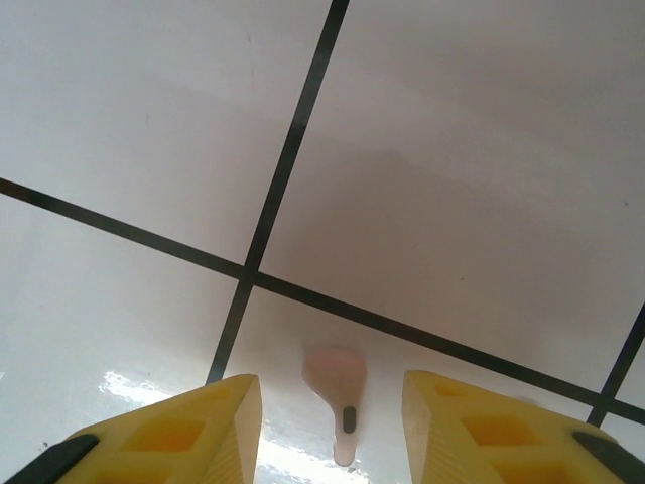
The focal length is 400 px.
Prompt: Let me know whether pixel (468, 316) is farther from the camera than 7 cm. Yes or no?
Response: yes

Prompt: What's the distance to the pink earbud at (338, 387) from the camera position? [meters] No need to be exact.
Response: 0.11 m, roughly.

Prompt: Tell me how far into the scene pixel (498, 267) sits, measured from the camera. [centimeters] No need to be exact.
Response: The depth is 10 cm.

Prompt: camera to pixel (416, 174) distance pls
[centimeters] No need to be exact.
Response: It's roughly 10 cm from the lens.

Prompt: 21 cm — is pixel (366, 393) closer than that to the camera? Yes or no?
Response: yes

